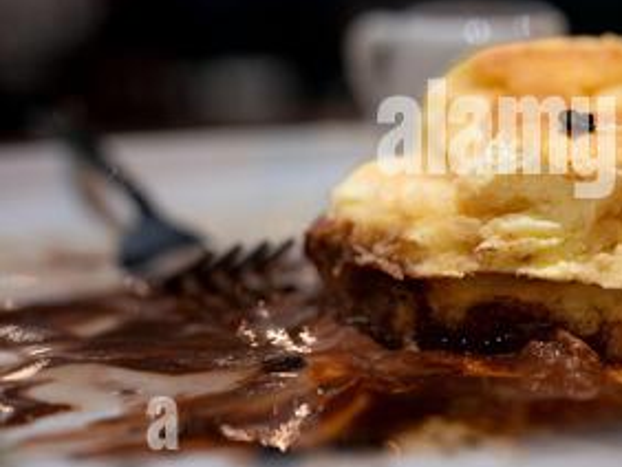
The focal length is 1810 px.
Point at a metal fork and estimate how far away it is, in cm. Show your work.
Position in the image: (168, 239)
Edge pixels: (54, 126), (252, 296)
Size in pixels = sqrt((252 - 54)^2 + (296 - 126)^2) = 261 px
Actual size: about 5.6 cm
Distance from the camera = focal length * actual size / size in pixels = 1810 * 5.6 / 261 = 38.8 cm
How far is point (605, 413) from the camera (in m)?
0.295
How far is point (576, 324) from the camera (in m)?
0.320
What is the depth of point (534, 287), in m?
0.319
